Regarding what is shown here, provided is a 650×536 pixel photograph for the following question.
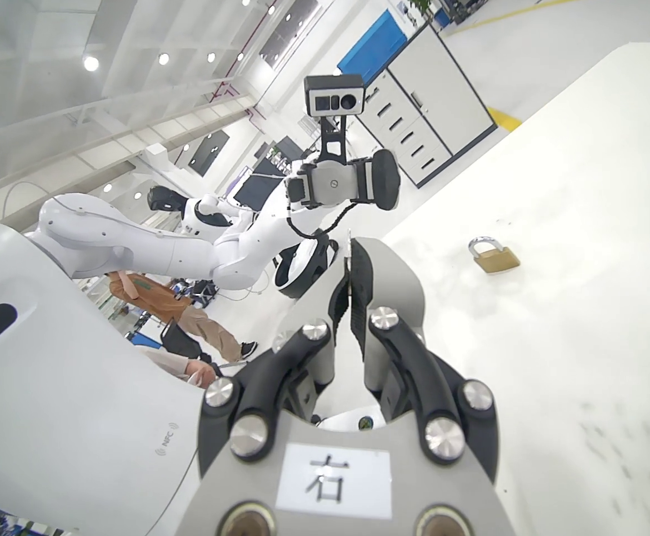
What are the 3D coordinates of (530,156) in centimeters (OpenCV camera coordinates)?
(33.7, -18.2, 39.6)

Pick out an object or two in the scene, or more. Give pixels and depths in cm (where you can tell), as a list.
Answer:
- lock (493, 256): 31.6 cm
- key (348, 243)

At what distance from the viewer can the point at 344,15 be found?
15.504 ft

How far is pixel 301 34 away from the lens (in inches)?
196.60

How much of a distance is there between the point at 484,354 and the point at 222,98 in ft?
22.751

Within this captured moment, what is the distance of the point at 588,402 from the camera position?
0.191m

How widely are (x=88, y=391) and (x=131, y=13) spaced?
465.4cm

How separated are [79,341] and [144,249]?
22.6 cm

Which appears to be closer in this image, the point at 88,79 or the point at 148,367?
the point at 148,367

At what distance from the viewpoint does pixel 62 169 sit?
3373mm

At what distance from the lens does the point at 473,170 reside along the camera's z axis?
50.5cm

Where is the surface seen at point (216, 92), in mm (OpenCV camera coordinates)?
(-2297, -3762, 5523)

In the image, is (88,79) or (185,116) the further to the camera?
(185,116)

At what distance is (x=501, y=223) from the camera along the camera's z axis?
371 mm

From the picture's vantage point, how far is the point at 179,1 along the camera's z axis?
3.333 metres

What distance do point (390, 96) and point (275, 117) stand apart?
4832mm

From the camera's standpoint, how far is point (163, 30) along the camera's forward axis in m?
3.526

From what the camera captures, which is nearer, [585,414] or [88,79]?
[585,414]
